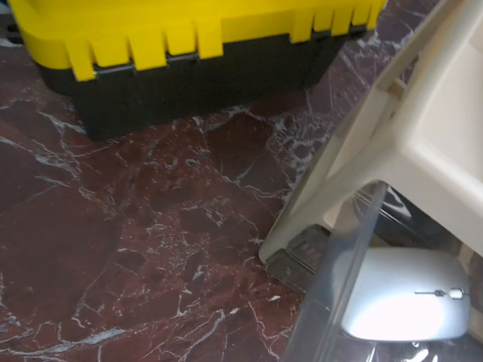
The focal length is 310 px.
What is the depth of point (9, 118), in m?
0.324
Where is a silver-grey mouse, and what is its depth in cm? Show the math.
Position in the image: (409, 297)
Edge pixels: (404, 341), (408, 247)
Size in the image = sqrt((408 - 404)^2 + (341 - 247)^2) = 94 px
Physical size: about 5.9 cm
Depth = focal length * physical size / size in the image = 310 * 5.9 / 94 = 19.5 cm
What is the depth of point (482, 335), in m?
0.241
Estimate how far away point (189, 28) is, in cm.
24.7
